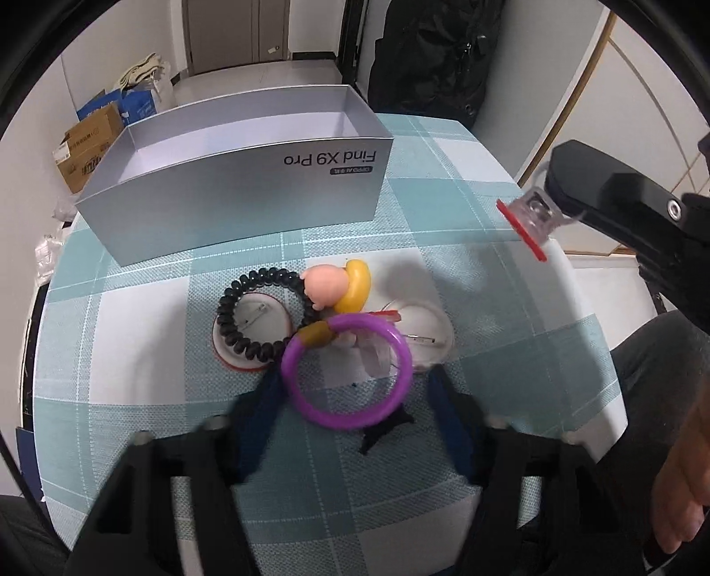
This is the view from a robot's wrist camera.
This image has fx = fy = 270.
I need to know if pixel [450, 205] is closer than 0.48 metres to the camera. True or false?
true

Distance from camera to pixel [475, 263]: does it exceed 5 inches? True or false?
true

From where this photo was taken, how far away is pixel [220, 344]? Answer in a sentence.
The camera sees pixel [220, 344] at a depth of 122 millimetres.

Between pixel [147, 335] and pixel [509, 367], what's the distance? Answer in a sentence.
Taking depth into account, pixel [147, 335] and pixel [509, 367] are 204 millimetres apart.

